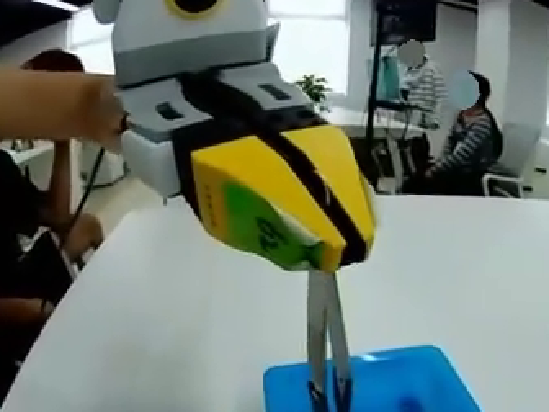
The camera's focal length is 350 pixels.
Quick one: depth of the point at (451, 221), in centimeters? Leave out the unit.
56.1
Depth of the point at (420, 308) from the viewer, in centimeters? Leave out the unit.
32.7
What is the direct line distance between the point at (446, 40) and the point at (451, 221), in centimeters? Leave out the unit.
434.7
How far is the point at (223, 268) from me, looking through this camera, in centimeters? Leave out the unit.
42.7
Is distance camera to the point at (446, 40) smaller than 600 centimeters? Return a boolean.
true
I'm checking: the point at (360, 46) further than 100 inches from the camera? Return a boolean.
true
